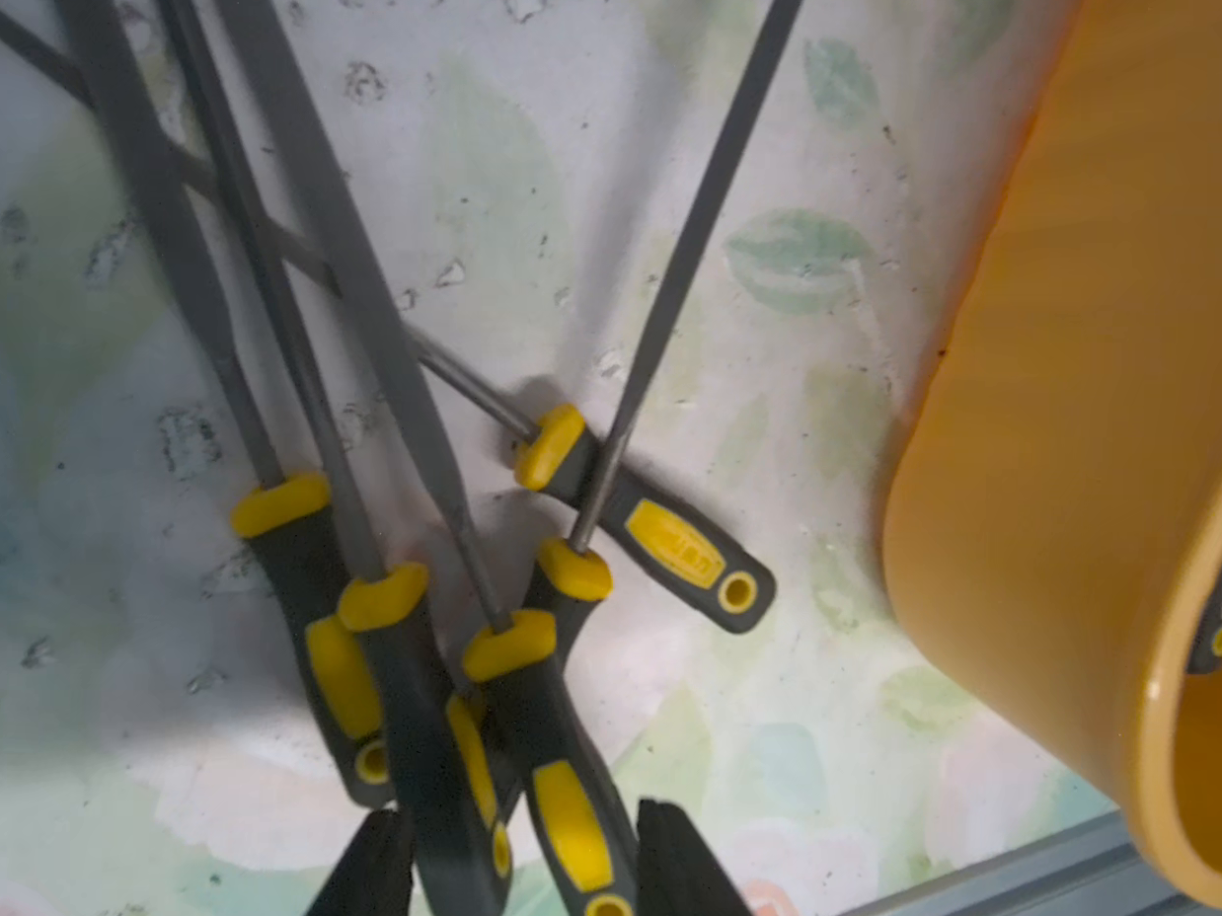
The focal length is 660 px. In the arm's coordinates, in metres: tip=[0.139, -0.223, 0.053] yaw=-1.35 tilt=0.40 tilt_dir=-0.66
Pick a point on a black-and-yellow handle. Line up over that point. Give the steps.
Black-and-yellow handle: pixel (283, 518)
Where the gripper would land: (494, 722)
Gap right in the picture: about -0.031 m
Gap up in the picture: about 0.032 m
Picture right, in the arm's axes = (cos(yaw), sin(yaw)) = (cos(-1.35), sin(-1.35)) = (0.219, -0.976)
Picture up, in the arm's axes = (-sin(yaw), cos(yaw)) = (0.976, 0.219)
Move = gap right * picture right + gap up * picture up = -0.031 * (0.219, -0.976) + 0.032 * (0.976, 0.219) = (0.024, 0.037) m
New position = tip + move = (0.139, -0.223) + (0.024, 0.037) = (0.163, -0.186) m
Distance to move = sqrt(0.024^2 + 0.037^2) = 0.044 m
Lined up to begin with (within 0.02 m)? 0.044 >= 0.02, so no
